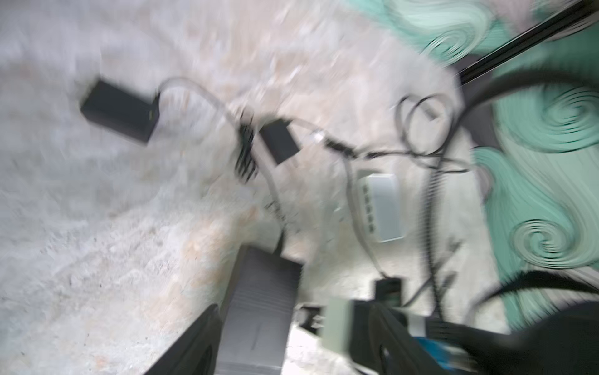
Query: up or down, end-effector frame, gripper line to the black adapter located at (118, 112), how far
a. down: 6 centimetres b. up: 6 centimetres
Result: b. up: 6 centimetres
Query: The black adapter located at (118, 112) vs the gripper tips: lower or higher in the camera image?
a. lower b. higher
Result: b. higher
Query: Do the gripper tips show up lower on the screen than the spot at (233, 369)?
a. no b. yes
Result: a. no
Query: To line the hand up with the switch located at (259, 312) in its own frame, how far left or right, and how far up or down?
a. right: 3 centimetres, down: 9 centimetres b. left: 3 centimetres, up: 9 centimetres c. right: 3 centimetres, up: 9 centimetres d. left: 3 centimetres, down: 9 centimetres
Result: d. left: 3 centimetres, down: 9 centimetres
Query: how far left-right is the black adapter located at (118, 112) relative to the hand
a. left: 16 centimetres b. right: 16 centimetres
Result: a. left: 16 centimetres
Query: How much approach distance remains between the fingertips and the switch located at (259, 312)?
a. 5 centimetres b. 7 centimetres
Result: b. 7 centimetres
